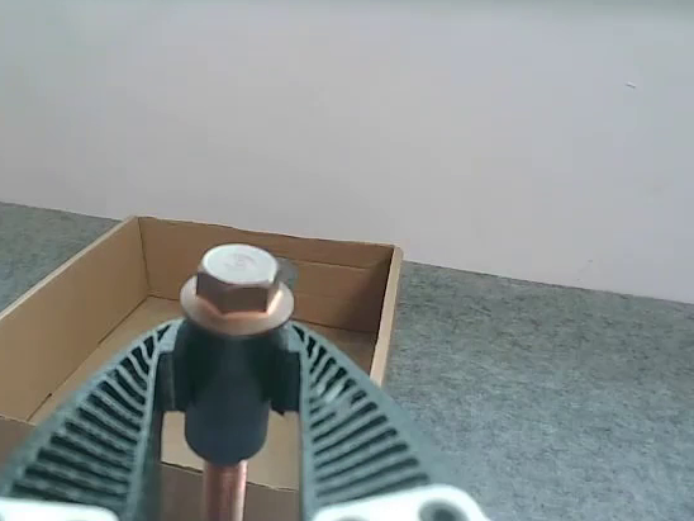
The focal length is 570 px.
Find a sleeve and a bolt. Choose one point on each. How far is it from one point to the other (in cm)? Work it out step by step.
Sleeve: pixel (227, 412), depth ≈ 11.5 cm
Bolt: pixel (237, 278), depth ≈ 10.6 cm
Gap in the image plane ≈ 2.8 cm
Depth gap = 11.5 − 10.6 = 0.9 cm
Straight-line distance = √(gap in the image plane² + depth gap²) = √(2.8² + 0.9²) = 2.9 cm
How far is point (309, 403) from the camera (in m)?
0.10
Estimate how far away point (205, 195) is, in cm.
50.6
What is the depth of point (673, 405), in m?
0.32
